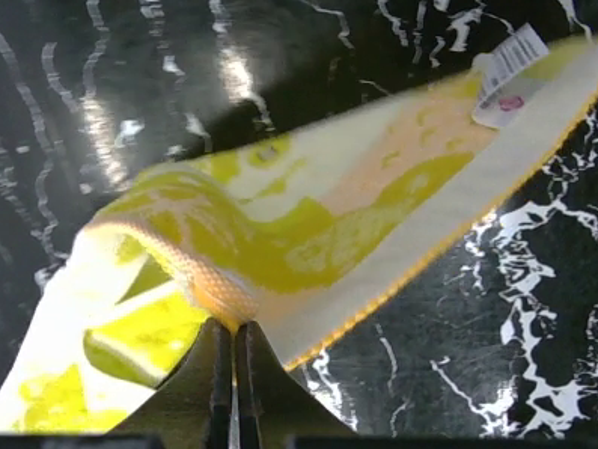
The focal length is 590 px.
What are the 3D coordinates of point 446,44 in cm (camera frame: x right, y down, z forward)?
(6.6, -8.1, 27.7)

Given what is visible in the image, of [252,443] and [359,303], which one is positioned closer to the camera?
[252,443]

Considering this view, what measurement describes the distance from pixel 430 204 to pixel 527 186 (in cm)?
9.3

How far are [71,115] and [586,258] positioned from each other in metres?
0.29

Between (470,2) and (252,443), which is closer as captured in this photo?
(252,443)

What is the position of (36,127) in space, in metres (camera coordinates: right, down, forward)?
(-0.162, -0.060, 0.353)

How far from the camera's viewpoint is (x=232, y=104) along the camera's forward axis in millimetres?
315

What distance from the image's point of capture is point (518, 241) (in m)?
0.31

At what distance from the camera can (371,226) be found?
23.4 centimetres

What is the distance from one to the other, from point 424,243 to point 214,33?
0.16 meters

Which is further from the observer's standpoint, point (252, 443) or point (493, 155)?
point (493, 155)

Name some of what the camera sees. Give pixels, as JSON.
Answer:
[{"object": "yellow towel", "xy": [311, 225]}]

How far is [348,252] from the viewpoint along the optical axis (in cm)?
22.4

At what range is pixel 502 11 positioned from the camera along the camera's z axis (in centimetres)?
26.6

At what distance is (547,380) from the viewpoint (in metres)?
0.34

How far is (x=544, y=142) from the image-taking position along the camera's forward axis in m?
0.23

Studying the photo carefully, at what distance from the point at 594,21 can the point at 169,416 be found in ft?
0.83

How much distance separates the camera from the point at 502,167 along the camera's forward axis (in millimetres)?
223
